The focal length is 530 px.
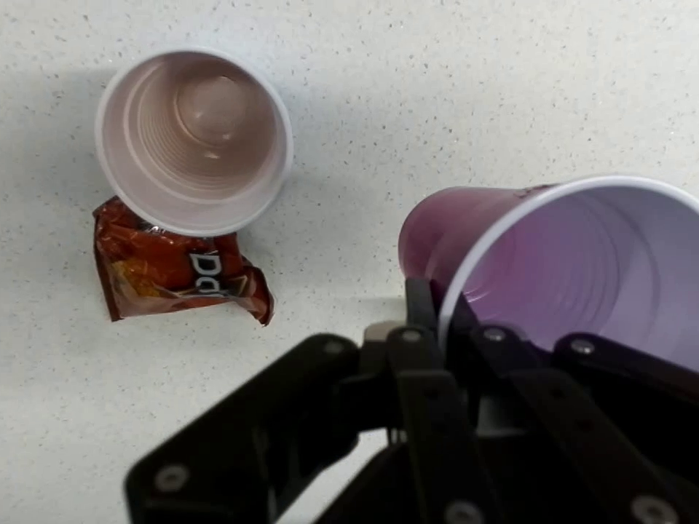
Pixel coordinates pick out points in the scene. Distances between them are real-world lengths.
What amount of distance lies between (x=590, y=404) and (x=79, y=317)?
1.411 ft

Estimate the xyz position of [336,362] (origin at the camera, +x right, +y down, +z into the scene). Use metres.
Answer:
(-0.003, 0.022, 0.116)

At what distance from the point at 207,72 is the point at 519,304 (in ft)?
0.826

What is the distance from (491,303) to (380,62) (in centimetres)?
20.5

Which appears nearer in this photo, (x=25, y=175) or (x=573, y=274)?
(x=573, y=274)

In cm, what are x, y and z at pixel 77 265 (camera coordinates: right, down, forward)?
(-21.4, 0.3, 41.3)

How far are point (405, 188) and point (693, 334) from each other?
0.875 ft

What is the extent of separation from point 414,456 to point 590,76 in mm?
395

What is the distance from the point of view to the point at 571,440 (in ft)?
0.281

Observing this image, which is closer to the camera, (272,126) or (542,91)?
(272,126)

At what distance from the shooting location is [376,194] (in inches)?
16.49

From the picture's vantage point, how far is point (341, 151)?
400 mm

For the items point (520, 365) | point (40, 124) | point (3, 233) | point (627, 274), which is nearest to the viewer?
point (520, 365)

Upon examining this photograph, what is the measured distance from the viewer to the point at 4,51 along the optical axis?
34.1cm

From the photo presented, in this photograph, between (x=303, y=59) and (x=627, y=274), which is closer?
(x=627, y=274)

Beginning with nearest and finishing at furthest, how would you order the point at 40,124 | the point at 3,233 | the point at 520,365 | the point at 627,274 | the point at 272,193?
1. the point at 520,365
2. the point at 627,274
3. the point at 272,193
4. the point at 40,124
5. the point at 3,233

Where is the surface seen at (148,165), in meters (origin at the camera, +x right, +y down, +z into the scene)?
(-0.108, -0.052, 0.283)

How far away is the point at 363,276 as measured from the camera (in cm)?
44.9

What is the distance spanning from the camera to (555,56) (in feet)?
1.278

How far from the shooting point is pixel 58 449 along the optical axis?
0.491 m

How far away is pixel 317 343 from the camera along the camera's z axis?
0.123 meters

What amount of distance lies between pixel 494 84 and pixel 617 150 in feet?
0.382

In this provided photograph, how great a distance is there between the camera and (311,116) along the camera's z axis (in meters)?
0.386
